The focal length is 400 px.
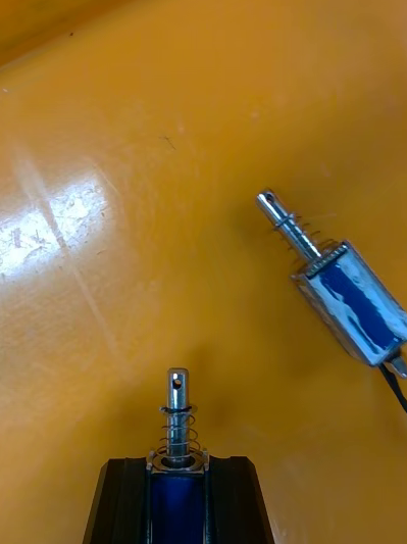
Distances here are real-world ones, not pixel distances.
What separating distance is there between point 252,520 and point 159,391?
0.046 m

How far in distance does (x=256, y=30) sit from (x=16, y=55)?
6.6 centimetres

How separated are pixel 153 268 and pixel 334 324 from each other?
51 millimetres

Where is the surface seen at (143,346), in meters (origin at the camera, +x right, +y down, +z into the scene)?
(-0.018, 0.022, 0.115)

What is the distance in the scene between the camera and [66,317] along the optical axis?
0.370 feet

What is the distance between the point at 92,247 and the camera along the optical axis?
112 millimetres

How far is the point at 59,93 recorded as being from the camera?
0.108 meters

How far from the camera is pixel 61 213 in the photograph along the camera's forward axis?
0.363 feet

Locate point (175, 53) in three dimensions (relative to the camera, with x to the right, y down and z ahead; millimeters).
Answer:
(-8, -60, 110)

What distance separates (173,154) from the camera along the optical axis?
11.2cm

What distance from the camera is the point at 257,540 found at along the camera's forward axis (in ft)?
0.242

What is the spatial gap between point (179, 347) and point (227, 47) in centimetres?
8.5

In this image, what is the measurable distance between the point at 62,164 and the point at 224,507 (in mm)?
94

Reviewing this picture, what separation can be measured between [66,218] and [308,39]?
83 millimetres

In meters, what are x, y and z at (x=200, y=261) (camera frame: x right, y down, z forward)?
(-0.001, -0.003, 0.115)

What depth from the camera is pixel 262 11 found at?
11.1cm

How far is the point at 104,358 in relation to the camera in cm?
11.4

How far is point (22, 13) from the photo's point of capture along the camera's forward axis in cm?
10.3
